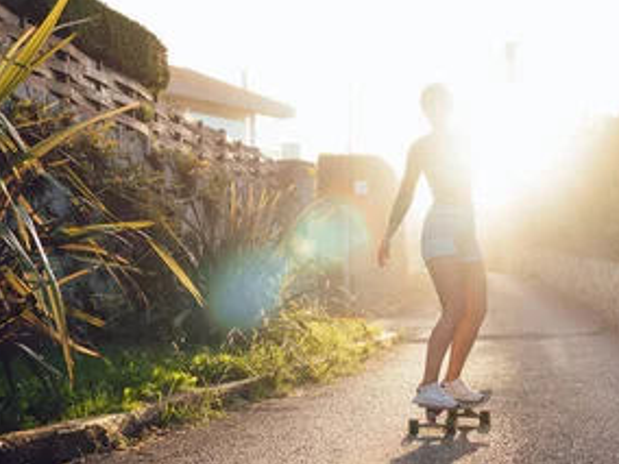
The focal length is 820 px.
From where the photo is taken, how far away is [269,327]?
8.12 metres

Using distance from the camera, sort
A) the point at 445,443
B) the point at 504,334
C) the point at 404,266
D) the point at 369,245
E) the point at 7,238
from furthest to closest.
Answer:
the point at 404,266 > the point at 369,245 > the point at 504,334 > the point at 445,443 > the point at 7,238

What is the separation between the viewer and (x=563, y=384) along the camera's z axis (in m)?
6.86

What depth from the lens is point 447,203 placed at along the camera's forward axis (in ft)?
16.6

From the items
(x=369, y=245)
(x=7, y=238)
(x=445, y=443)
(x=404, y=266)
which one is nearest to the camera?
(x=7, y=238)

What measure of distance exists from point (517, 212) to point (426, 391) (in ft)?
122

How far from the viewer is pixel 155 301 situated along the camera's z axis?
8083mm

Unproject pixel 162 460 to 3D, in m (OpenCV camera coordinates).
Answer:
(-0.74, 1.17, 4.36)

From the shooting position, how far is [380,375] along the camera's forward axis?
789 cm

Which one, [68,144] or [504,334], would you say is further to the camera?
[504,334]

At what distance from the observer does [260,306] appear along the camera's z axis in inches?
323

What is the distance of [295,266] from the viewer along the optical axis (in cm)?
889

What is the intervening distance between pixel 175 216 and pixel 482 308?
4305mm

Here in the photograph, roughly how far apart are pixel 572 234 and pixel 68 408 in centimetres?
2083

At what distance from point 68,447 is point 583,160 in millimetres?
18737

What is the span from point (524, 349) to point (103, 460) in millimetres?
6687

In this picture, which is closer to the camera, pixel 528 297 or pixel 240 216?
pixel 240 216

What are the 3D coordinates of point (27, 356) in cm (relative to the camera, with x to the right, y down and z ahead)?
(-132, 59, 411)

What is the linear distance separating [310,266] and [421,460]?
5.22 m

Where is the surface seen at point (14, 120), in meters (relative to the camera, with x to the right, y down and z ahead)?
(-1.67, -0.64, 4.93)

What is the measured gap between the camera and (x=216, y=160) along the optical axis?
13.0 m

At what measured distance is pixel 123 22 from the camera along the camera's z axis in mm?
11070

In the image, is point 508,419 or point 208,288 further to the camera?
point 208,288
